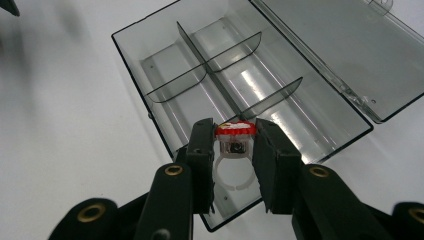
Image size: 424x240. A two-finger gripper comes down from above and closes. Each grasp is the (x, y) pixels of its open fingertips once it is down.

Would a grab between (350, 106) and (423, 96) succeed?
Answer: No

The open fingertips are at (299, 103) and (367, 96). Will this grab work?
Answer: Yes

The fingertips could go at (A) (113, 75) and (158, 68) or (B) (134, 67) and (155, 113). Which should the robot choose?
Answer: A

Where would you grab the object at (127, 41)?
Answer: [[121, 77], [152, 70]]

